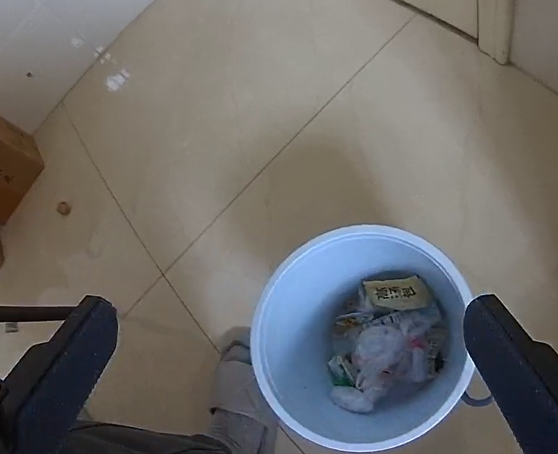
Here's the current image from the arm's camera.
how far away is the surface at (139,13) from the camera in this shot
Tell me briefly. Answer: Around 1.214 m.
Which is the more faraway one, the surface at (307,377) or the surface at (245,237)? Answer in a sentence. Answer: The more distant is the surface at (245,237).
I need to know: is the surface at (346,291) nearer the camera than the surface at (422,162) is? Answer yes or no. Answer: Yes.
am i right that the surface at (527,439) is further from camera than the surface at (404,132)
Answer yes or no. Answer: No.
